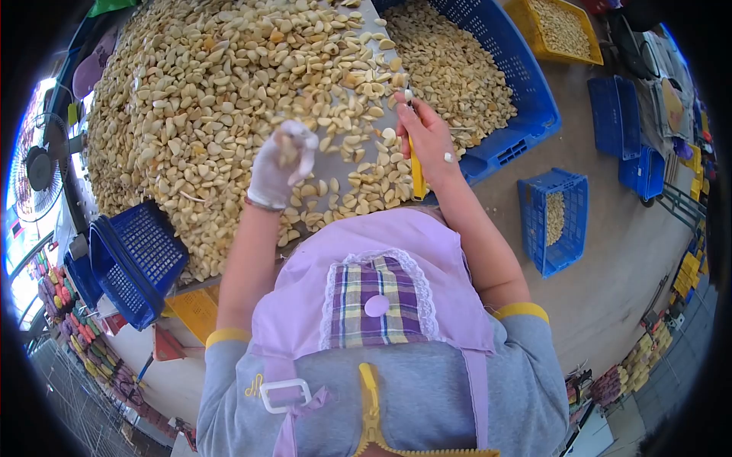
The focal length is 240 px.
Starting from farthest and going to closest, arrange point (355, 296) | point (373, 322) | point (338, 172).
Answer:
1. point (338, 172)
2. point (355, 296)
3. point (373, 322)

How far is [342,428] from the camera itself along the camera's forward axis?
135 millimetres

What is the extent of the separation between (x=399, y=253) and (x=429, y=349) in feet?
0.370

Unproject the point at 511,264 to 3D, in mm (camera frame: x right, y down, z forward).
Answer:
(220, 49, 305)

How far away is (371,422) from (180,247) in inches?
19.77

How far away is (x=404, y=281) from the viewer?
20.2 centimetres

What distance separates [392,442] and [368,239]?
219 millimetres

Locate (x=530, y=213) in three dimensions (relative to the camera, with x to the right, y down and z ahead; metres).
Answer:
(0.946, -0.107, 1.112)

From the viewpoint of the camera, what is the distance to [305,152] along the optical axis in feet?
0.999

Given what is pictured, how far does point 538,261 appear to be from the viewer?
109.7 centimetres

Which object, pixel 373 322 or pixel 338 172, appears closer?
pixel 373 322

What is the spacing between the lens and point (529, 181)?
1073mm

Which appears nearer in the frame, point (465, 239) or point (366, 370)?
point (366, 370)

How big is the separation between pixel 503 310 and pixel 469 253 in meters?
0.105

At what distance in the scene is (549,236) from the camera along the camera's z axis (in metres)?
1.197

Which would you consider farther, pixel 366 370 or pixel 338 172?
pixel 338 172

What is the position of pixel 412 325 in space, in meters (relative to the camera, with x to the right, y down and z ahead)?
(0.035, 0.071, 0.166)

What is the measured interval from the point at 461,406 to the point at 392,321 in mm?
93

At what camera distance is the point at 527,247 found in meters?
1.264

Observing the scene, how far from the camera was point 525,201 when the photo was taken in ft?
3.698

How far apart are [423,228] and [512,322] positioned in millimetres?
163

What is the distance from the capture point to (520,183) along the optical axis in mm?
1109

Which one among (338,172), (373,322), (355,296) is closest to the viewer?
(373,322)
